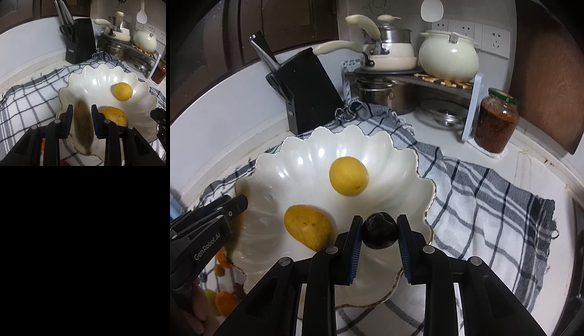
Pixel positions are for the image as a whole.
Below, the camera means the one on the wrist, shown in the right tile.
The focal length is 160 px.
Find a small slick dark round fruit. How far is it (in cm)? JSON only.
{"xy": [379, 230], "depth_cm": 10.6}
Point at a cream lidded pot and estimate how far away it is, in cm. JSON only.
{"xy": [449, 58], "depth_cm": 25.9}
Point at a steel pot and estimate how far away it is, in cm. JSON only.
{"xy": [384, 95], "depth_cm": 40.2}
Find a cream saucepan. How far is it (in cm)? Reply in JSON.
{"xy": [390, 55], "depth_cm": 33.1}
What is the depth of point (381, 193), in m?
0.237
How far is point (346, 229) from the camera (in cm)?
20.3
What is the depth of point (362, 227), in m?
0.113
